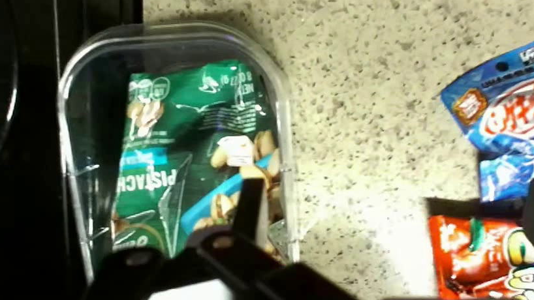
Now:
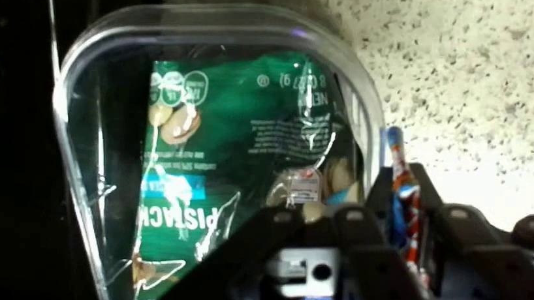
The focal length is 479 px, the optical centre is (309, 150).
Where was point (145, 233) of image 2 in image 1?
[121, 197]
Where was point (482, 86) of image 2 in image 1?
[385, 88]
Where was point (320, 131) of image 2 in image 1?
[249, 111]
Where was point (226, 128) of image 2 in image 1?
[182, 114]
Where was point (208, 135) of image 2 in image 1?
[169, 119]
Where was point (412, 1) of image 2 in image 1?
[323, 26]
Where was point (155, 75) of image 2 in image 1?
[132, 83]
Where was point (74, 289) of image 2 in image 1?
[69, 258]
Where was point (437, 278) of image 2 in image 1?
moved
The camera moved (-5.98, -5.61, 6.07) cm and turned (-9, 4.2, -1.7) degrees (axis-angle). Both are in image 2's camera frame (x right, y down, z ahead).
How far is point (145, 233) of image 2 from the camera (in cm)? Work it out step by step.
In image 1: (121, 197)
Lens distortion: small
Without the rotation = (121, 197) rotated by (9, -4.2, 1.7) degrees = (79, 116)
Parallax in y = 116 - 233 = -117 px
Pixels from centre = 116 - 150 = -34 px
Depth = (focal length * move down - pixels from centre * move ahead) / parallax = (479 * (-5.61) - (-34) * 6.07) / (-117) = (-2687.19 - (-206.38)) / (-117) = -2480.81 / (-117) = 21.2 cm
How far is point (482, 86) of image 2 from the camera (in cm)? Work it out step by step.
In image 1: (385, 88)
Lens distortion: small
Without the rotation = (385, 88) rotated by (9, -4.2, 1.7) degrees = (354, 12)
Parallax in x = 354 - 482 = -128 px
Pixels from centre = 354 - 309 = 45 px
Depth = (focal length * move right - pixels from centre * move ahead) / parallax = (479 * (-5.98) - 45 * 6.07) / (-128) = (-2864.42 - 273.15) / (-128) = -3137.57 / (-128) = 24.5 cm
